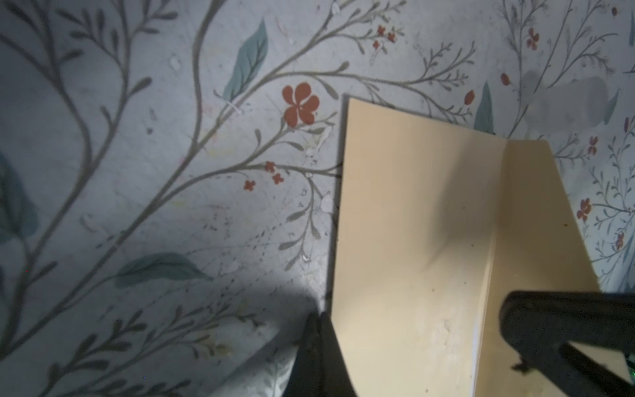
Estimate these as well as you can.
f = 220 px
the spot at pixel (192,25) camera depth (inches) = 2.8
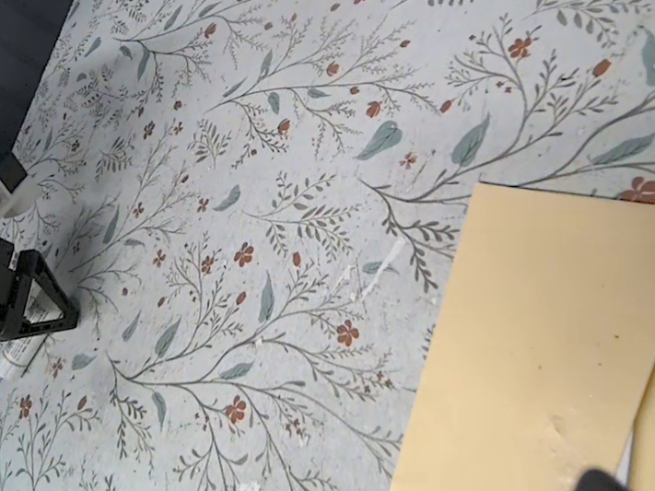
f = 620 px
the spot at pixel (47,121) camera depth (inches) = 27.6
